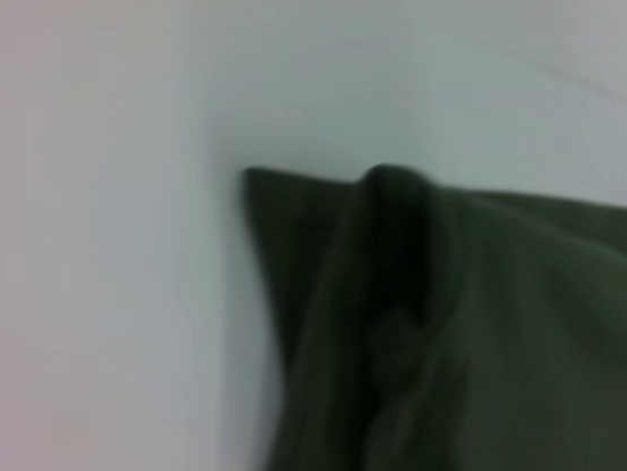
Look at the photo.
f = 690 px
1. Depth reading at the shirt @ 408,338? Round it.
22 centimetres
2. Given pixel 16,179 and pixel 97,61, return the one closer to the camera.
pixel 16,179
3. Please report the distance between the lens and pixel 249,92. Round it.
28 centimetres
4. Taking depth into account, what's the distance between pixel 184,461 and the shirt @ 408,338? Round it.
8 centimetres
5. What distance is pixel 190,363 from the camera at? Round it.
22 centimetres
